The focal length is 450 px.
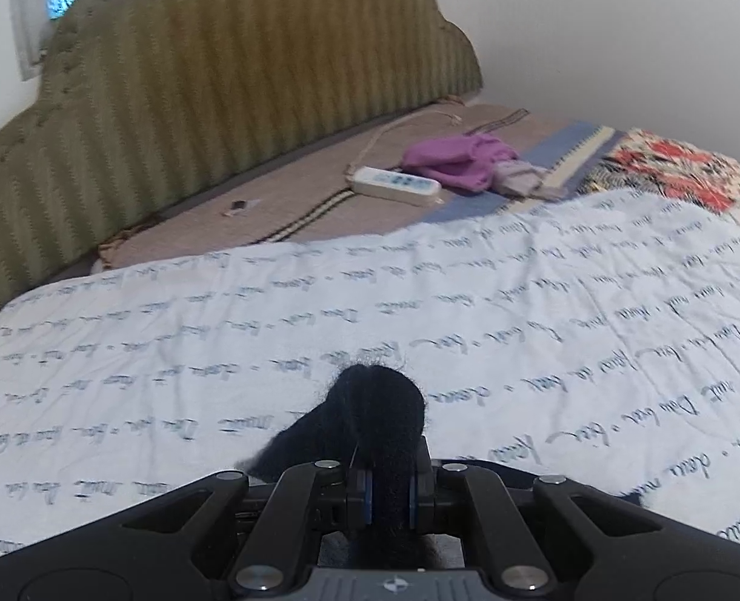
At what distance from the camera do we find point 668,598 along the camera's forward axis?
45mm

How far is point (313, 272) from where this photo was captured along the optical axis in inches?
21.20

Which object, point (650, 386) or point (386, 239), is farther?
point (386, 239)

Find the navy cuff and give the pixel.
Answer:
(378, 413)

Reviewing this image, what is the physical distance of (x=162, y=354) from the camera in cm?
44.1

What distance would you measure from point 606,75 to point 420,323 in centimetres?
169.9

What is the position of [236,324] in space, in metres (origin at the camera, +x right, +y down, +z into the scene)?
(-0.144, 0.024, 0.472)

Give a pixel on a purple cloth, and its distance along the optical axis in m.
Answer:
[459, 155], 0.869 m

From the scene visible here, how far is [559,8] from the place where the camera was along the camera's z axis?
1488 millimetres

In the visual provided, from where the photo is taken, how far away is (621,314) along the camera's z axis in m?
0.439

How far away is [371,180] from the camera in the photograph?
2.797ft

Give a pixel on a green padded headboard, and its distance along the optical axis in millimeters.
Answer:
(204, 116), 908 millimeters

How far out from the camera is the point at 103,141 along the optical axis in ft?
2.424

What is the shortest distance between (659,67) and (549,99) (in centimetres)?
53.0

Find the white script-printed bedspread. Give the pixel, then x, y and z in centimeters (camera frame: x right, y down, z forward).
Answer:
(520, 309), at (15.6, 0.8, 45.4)

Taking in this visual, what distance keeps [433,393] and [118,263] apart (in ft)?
2.178

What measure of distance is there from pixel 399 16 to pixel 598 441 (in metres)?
1.468

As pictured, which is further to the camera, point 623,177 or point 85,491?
point 623,177

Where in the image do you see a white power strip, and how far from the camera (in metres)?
[396, 183], 0.842 metres

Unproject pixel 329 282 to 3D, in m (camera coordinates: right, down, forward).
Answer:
(-0.047, -0.021, 0.520)

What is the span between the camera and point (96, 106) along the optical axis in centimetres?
69.8

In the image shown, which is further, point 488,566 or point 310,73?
point 310,73
